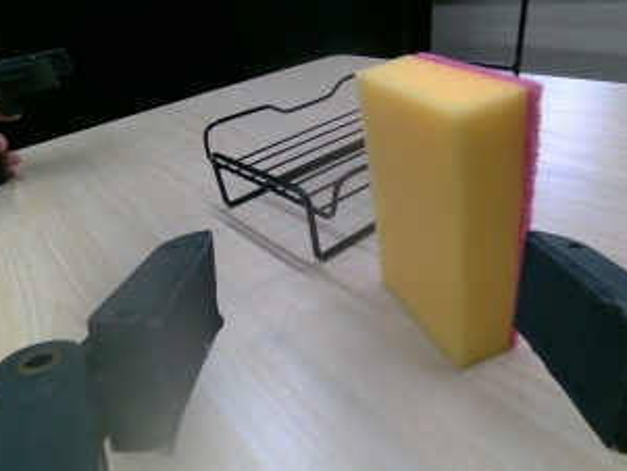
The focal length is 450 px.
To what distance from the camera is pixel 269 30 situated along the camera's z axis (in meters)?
1.003

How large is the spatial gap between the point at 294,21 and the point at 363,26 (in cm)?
23.4

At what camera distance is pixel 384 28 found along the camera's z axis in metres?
1.234

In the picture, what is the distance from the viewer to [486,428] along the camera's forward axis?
15.8 centimetres

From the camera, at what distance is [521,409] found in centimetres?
16.2

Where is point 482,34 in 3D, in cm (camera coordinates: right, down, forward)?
(54.2, -64.6, 142.5)

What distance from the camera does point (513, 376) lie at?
0.573 feet

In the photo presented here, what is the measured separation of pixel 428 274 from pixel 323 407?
0.217ft

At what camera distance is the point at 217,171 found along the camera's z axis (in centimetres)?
31.5

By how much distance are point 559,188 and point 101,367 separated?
294mm

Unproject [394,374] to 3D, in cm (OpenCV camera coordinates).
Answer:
(3.3, 5.7, 18.4)

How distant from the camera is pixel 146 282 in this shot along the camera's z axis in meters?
0.077

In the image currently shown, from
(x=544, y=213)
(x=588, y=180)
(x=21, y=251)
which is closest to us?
(x=544, y=213)

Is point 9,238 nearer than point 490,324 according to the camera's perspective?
No

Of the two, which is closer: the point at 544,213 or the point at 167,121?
the point at 544,213

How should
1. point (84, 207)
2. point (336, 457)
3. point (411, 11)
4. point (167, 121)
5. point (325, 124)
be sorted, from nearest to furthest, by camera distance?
point (336, 457)
point (84, 207)
point (325, 124)
point (167, 121)
point (411, 11)

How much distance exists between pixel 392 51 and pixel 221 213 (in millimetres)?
1124

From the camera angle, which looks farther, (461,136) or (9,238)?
(9,238)

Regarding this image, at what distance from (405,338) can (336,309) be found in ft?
0.125

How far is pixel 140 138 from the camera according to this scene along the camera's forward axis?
51.1 centimetres

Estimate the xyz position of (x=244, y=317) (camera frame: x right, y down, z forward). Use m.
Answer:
(-0.034, 0.041, 0.228)

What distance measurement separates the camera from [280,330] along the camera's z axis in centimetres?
21.6
